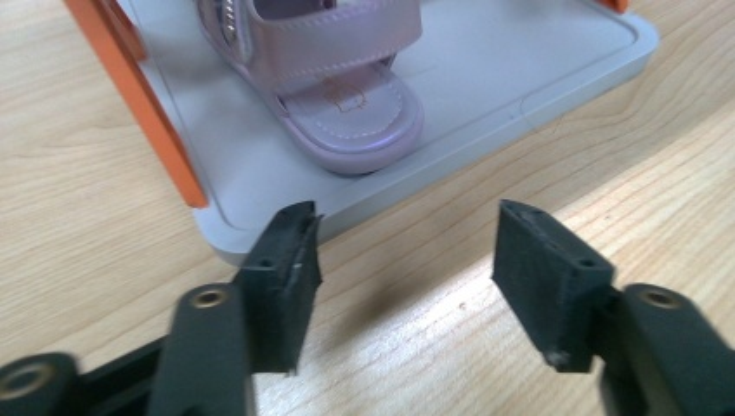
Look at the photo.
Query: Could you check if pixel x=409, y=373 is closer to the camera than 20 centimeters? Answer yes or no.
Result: Yes.
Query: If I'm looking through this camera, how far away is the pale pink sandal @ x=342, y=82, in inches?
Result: 6.2 inches.
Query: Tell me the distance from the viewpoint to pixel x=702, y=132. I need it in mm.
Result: 168 millimeters.
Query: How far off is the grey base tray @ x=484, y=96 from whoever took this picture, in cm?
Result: 17.4 centimeters.
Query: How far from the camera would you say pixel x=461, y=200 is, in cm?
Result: 15.3 centimeters.
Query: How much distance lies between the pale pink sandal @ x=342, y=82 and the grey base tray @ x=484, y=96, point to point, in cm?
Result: 6.7 centimeters.
